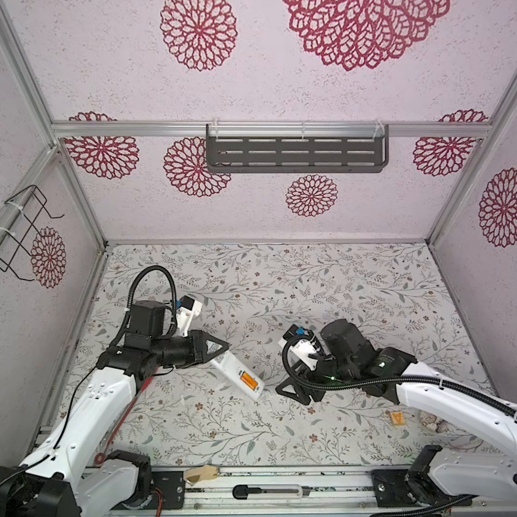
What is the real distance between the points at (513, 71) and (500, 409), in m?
0.834
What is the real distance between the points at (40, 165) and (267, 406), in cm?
84.7
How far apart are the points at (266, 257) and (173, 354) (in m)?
0.592
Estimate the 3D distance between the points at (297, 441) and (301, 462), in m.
0.047
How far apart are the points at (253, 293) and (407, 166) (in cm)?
60.8
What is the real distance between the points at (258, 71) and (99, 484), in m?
0.913
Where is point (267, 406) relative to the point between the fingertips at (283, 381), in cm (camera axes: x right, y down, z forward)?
-3.1, 9.1, 9.6
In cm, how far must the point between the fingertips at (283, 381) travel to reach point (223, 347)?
15.4
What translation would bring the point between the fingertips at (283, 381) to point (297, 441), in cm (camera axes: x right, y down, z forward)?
3.5, 15.4, 4.4
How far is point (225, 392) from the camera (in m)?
0.895
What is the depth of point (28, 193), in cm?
83.0
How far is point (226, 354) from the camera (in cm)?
76.6
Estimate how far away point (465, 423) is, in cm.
49.3
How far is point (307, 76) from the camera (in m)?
0.860
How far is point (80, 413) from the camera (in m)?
0.485
